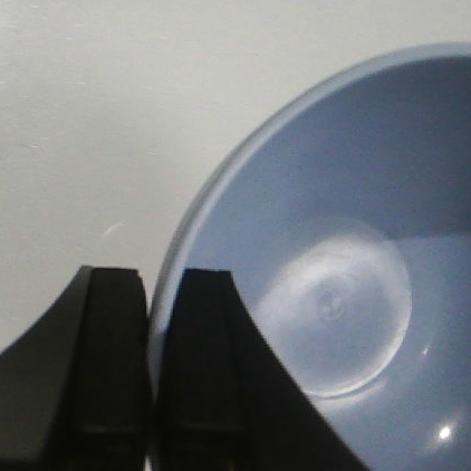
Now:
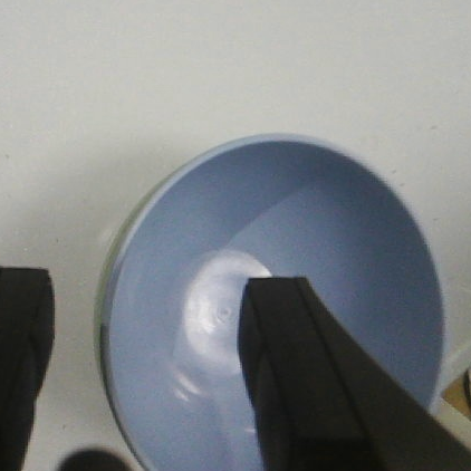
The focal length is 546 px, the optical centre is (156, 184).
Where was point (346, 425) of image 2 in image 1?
on the gripper
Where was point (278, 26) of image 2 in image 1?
out of view
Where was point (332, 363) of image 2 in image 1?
on the gripper
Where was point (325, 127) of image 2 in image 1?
out of view
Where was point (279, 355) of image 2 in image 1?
on the gripper
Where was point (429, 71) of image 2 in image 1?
out of view
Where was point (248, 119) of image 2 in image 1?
out of view
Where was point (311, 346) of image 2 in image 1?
on the gripper
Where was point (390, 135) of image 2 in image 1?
out of view
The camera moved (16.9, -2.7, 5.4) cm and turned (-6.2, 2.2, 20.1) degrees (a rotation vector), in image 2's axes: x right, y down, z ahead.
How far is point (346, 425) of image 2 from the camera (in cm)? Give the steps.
In image 1: it moves with the camera, so can't triangulate
Depth ≈ 7.4 cm
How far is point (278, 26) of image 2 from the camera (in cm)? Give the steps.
In image 1: out of view, so can't triangulate
Depth ≈ 27.4 cm
